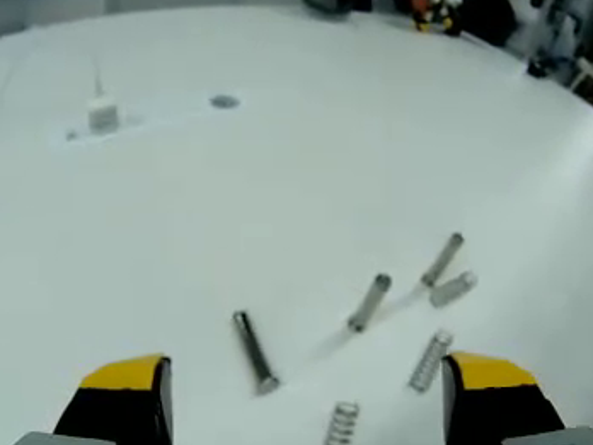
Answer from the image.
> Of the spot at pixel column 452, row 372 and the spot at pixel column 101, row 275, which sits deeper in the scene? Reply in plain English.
The spot at pixel column 101, row 275 is farther.
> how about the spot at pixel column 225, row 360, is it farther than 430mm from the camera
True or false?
False
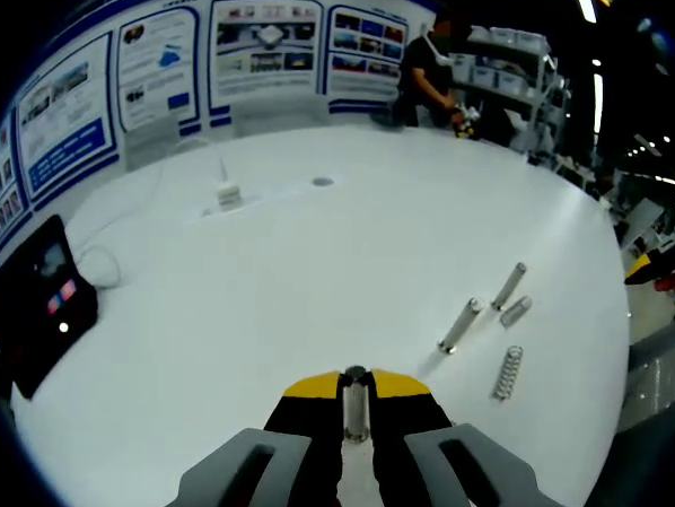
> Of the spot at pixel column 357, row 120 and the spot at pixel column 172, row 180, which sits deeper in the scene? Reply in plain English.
The spot at pixel column 357, row 120 is farther.
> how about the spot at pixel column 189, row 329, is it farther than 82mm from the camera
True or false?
True
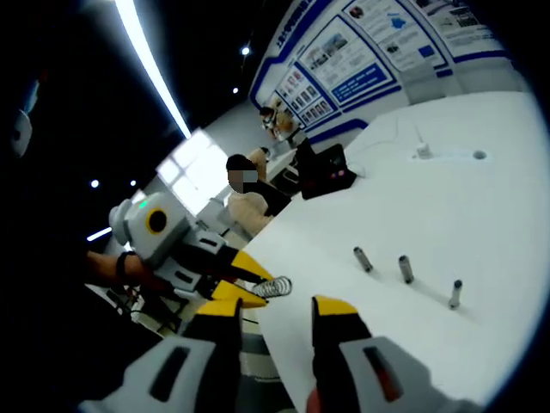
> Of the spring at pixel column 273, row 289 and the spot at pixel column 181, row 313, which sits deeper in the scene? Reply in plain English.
The spot at pixel column 181, row 313 is farther.
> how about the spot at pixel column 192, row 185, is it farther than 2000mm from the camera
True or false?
True
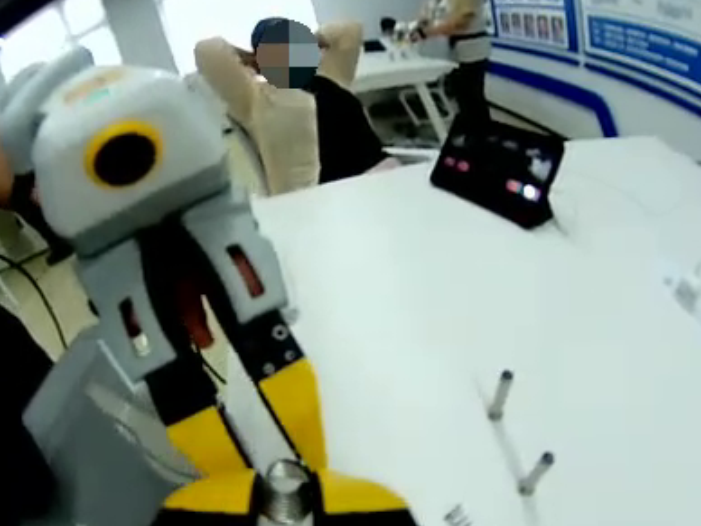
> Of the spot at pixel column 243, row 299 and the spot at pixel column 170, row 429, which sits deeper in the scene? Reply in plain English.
The spot at pixel column 243, row 299 is farther.
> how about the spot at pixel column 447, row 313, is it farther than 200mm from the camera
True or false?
True
